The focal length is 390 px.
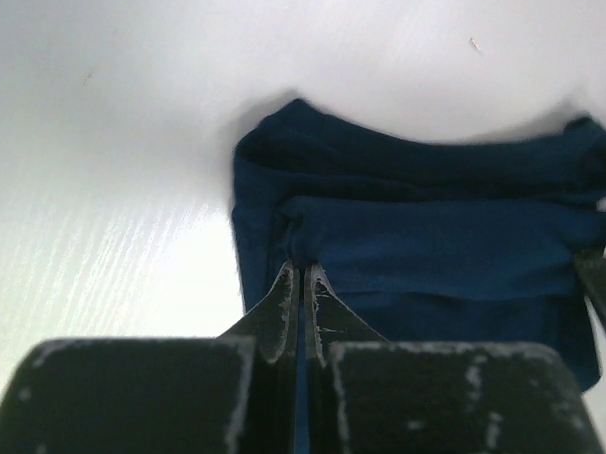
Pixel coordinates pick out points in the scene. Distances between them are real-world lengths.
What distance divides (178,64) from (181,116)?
19 mm

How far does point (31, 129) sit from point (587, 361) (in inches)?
13.81

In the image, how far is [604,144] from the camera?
0.767 ft

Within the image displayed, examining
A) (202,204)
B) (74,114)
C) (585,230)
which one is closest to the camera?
(74,114)

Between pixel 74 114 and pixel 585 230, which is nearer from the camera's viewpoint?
pixel 74 114

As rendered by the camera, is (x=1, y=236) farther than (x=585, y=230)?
No

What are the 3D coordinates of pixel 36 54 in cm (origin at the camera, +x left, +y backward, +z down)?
(9.1, -13.1, -5.9)

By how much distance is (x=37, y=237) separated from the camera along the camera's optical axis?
0.150 metres

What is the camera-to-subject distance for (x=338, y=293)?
0.208 meters

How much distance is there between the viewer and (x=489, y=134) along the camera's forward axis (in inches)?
8.14

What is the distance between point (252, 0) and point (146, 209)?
0.306ft

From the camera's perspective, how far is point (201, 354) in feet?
0.108

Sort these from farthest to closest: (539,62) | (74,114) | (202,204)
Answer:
(539,62) > (202,204) > (74,114)

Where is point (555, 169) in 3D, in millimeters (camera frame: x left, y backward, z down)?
(-154, -231, -35)

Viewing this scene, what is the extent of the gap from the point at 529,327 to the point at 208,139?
0.238 meters

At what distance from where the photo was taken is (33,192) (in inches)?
5.69

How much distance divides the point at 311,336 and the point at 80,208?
0.118 metres

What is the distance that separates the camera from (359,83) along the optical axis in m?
0.172

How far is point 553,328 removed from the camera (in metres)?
0.262

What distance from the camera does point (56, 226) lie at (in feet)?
0.496

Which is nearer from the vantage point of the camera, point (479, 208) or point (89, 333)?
point (89, 333)

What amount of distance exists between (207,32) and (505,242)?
194 millimetres

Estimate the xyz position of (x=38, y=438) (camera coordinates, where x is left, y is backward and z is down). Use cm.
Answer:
(2.0, -2.9, 1.6)
